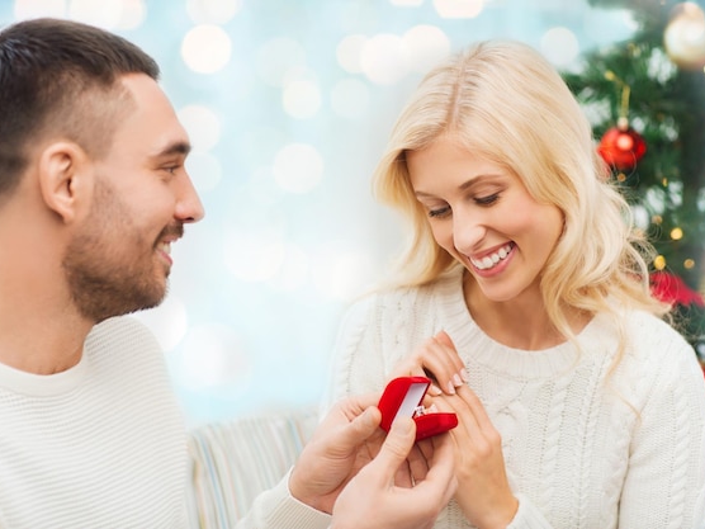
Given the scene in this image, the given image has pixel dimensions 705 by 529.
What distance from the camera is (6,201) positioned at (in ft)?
3.95

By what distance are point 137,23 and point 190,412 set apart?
3.43 ft

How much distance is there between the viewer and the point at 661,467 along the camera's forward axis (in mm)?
1605

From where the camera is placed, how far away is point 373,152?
284 cm

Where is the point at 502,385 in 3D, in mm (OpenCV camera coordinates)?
(267, 214, 1709)

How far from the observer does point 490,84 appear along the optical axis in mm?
1576

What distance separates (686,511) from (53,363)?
104cm

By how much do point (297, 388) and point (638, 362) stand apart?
1318 millimetres

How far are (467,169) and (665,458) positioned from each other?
0.59 metres

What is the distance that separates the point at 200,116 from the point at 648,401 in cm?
148

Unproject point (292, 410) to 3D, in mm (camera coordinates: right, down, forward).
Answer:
(-148, 358, 2364)

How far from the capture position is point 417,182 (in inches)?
62.8

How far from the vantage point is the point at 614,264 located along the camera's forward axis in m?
1.69

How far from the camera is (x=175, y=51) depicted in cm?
256

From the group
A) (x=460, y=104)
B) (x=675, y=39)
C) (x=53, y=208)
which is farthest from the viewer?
(x=675, y=39)

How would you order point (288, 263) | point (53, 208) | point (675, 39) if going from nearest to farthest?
point (53, 208) < point (675, 39) < point (288, 263)

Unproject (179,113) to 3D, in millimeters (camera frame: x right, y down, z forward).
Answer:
(-463, -404, 2586)

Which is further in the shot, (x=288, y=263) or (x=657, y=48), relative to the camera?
(x=288, y=263)

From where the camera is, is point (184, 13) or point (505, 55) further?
point (184, 13)

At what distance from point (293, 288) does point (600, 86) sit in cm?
102

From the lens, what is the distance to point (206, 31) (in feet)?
8.49

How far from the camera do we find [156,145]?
1285mm
